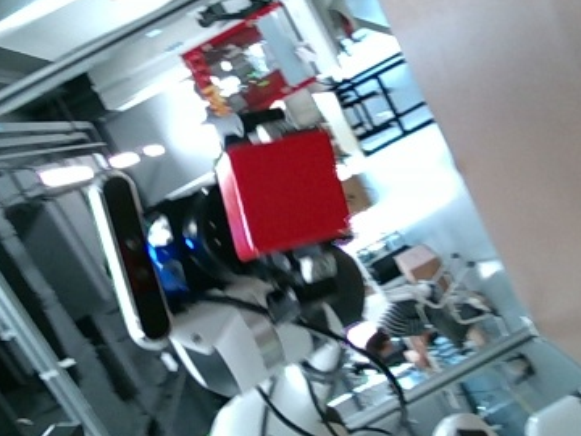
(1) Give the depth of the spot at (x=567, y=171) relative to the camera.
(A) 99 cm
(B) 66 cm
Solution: A
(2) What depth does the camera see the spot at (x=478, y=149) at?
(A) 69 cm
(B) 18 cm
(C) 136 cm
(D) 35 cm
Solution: C
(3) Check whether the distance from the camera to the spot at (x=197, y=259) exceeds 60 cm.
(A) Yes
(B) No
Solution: B
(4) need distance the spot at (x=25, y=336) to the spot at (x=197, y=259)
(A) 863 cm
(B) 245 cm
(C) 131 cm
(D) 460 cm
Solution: C
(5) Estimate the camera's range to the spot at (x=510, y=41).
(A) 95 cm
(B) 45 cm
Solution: A
